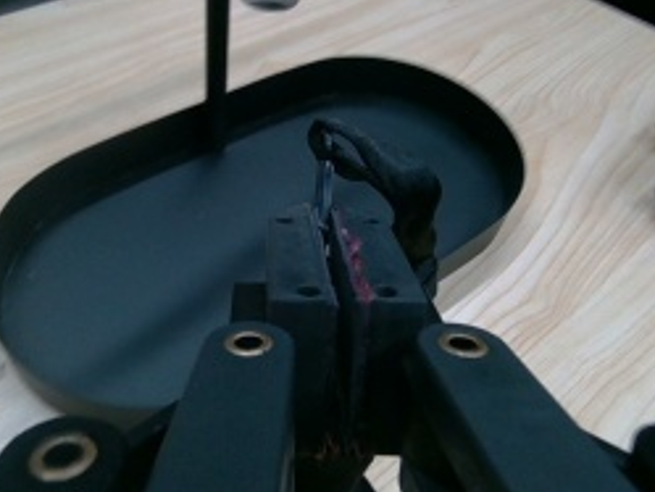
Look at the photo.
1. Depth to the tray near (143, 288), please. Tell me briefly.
The camera is separated from the tray near (143, 288) by 26.9cm.
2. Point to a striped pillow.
I don't see any striped pillow in this image.
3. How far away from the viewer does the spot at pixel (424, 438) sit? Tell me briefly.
The spot at pixel (424, 438) is at a depth of 7.6cm.
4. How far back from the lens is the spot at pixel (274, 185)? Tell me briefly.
The camera is separated from the spot at pixel (274, 185) by 32.5cm.
